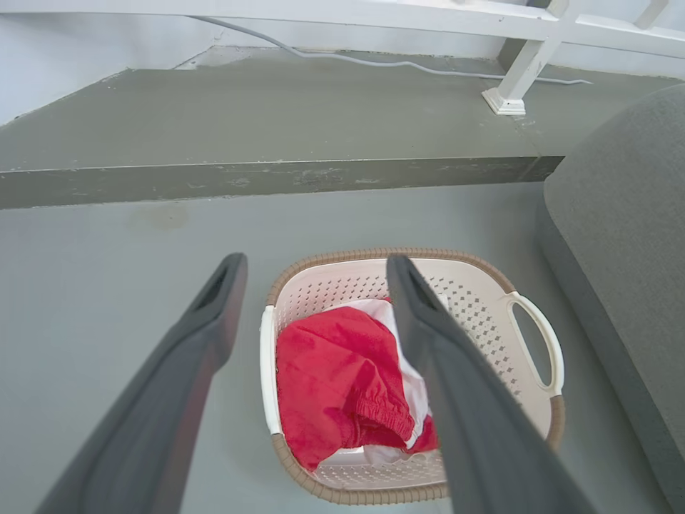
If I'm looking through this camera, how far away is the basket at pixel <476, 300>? 467 millimeters
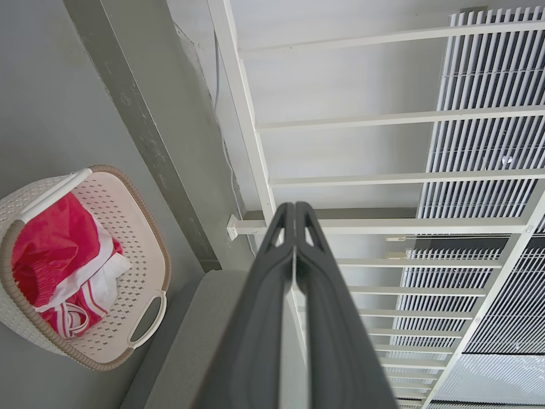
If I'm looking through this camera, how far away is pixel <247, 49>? 637 millimeters
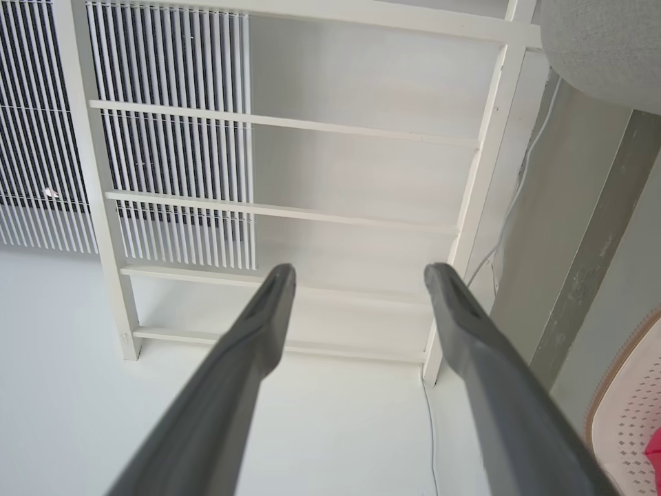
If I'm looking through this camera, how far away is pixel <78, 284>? 1012 millimeters
